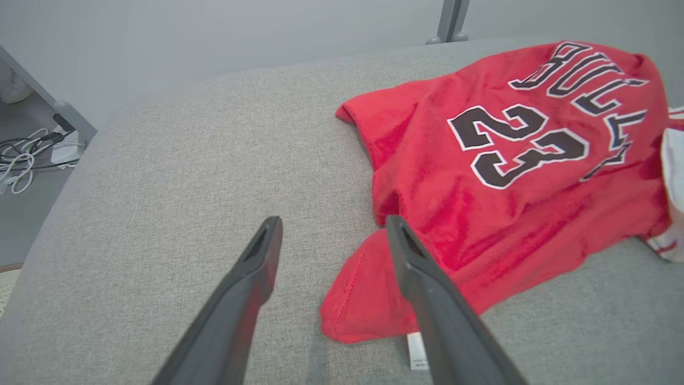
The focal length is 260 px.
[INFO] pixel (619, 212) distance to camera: 18.0 centimetres
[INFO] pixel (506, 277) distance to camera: 16.4 centimetres
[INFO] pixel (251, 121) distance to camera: 29.8 centimetres
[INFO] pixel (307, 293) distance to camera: 18.8 centimetres
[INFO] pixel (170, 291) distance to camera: 19.5 centimetres
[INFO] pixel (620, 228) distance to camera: 17.7 centimetres
